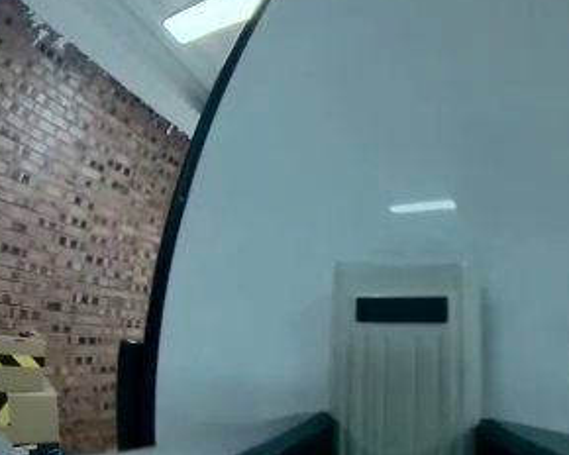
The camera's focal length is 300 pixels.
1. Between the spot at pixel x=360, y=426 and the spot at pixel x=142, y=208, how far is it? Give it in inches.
97.5
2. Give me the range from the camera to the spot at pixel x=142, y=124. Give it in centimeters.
226.8
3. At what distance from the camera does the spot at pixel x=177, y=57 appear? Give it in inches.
95.3
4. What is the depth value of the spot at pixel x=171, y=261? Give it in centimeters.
23.6
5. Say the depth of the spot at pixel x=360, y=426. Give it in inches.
3.1
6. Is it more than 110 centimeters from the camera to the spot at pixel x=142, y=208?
Yes
